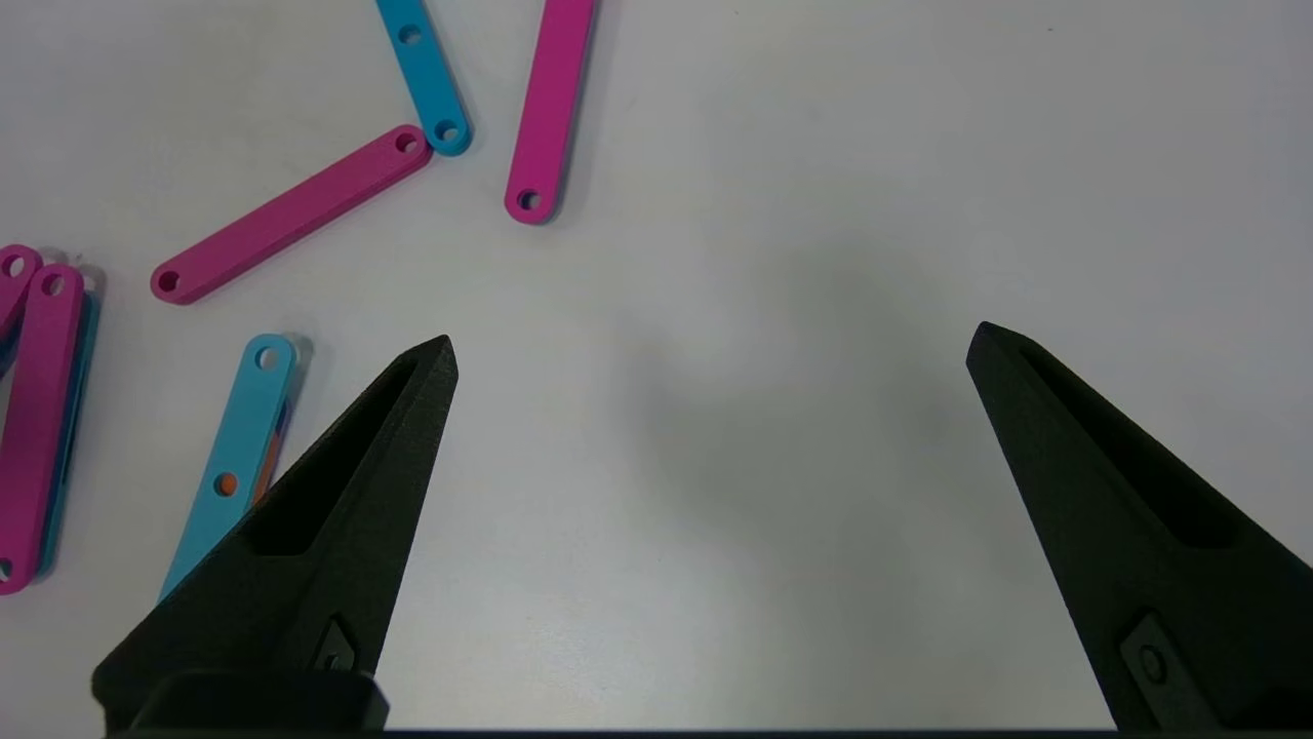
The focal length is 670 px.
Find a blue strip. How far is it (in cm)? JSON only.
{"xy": [257, 398], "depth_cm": 25.7}
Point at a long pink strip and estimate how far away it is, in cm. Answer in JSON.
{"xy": [47, 340], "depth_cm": 26.5}
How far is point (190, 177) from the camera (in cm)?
28.9
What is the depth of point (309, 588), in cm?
7.1
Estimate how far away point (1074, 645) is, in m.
0.236
